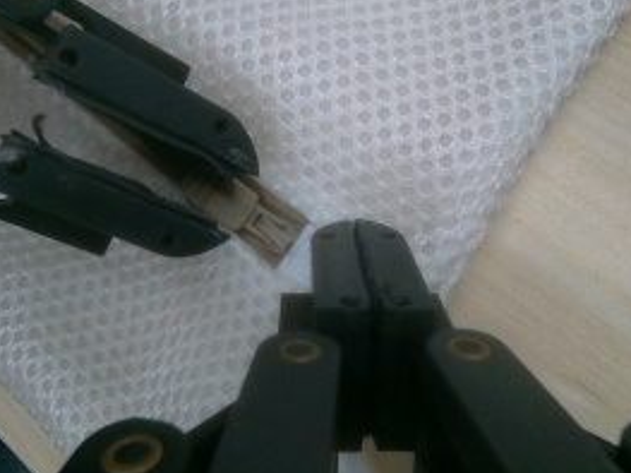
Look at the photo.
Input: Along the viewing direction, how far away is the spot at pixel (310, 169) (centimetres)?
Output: 11.4 cm
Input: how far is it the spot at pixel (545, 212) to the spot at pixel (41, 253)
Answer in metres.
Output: 0.113 m
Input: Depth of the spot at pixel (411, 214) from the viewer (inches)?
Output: 4.3 in
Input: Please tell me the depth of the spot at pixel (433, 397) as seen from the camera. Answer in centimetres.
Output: 6.2 cm
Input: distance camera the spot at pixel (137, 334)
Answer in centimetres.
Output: 11.6 cm
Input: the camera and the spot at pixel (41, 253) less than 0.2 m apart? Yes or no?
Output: yes
